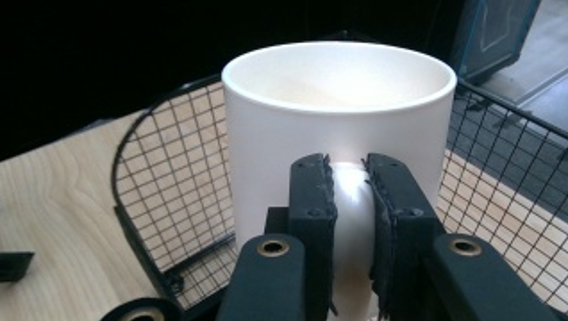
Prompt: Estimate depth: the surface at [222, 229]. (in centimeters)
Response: 36.8 cm

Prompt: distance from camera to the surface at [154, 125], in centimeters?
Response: 49.1 cm

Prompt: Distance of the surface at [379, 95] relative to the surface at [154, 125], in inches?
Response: 14.8 in

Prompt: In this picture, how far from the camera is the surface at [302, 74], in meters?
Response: 0.171 m

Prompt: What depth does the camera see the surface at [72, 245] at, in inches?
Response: 14.3 in

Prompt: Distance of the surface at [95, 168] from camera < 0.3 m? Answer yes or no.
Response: no

